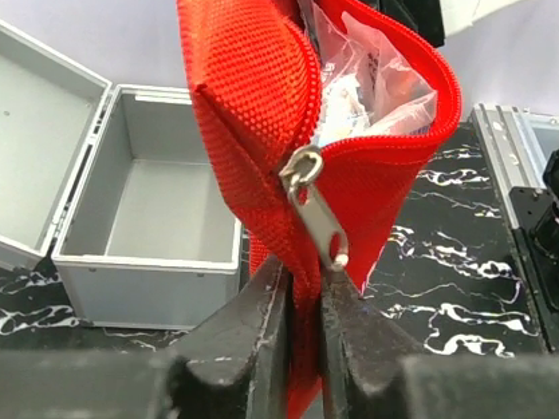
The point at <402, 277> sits 0.616 metres from the camera.
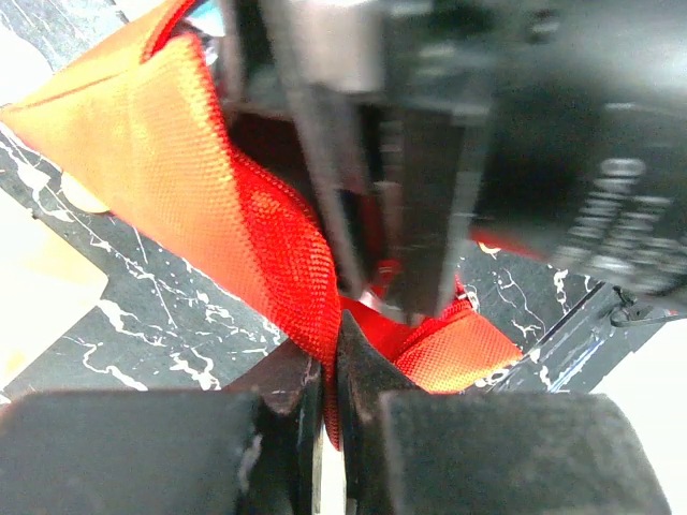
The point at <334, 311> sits 0.106 metres from the camera.
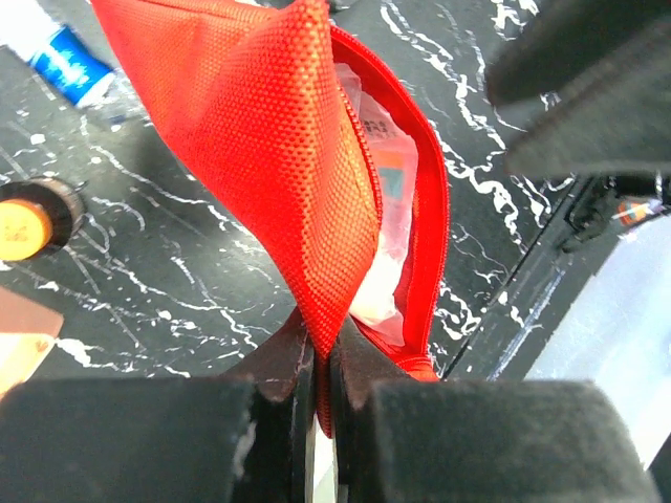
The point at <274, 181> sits 0.079 metres from the camera.
